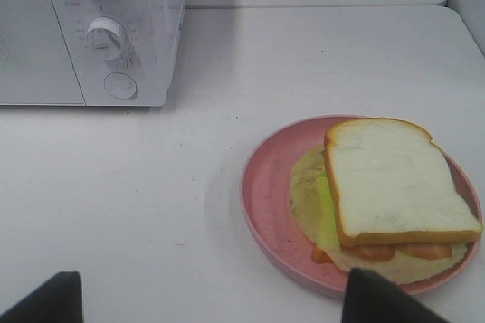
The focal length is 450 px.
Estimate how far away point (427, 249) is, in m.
0.372
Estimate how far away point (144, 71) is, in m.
0.487
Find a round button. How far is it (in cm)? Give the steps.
Position in the image: (118, 84)
Endpoints: (104, 85), (136, 85)
Apparent size = 136 − 104 = 32 px
Actual size ≈ 3.5 cm
Distance = focal length × actual size ÷ apparent size = 450 × 3.5 ÷ 32 = 49.2 cm
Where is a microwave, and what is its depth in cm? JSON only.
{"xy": [4, 44], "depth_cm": 47.2}
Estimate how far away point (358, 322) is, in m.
0.110
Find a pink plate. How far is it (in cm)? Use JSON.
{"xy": [265, 197], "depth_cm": 44.5}
